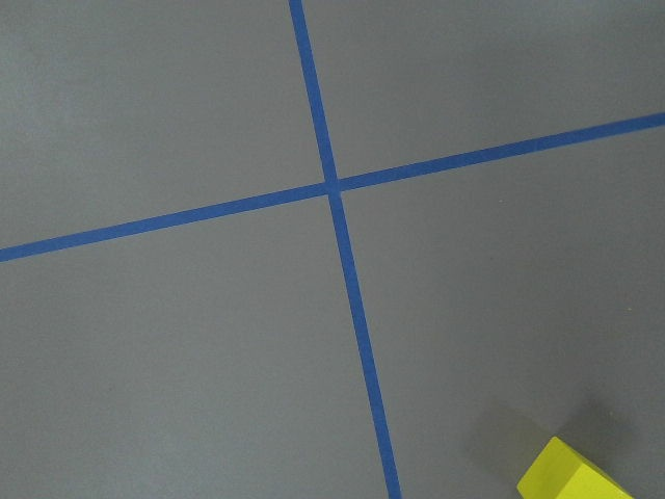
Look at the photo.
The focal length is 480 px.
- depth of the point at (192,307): 38.8 centimetres
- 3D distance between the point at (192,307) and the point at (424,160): 21.8 centimetres
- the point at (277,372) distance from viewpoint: 38.7 centimetres
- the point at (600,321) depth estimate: 37.8 centimetres
